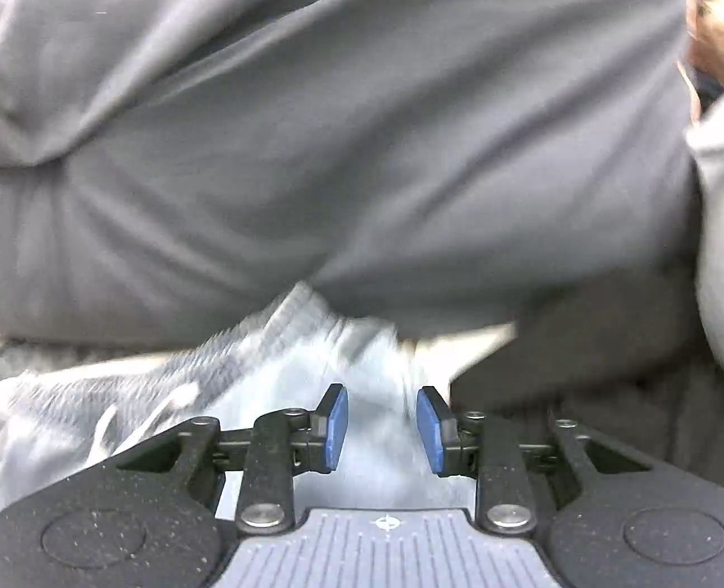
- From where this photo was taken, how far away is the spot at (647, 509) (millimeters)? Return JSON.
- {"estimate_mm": 48}
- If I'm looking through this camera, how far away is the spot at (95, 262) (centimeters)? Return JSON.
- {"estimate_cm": 24.5}
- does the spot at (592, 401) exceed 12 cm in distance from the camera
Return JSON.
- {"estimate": true}
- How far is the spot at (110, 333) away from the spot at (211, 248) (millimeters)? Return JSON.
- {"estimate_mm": 155}
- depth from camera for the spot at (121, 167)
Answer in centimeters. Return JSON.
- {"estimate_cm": 21.8}
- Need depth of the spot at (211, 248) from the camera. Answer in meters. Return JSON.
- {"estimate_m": 0.223}
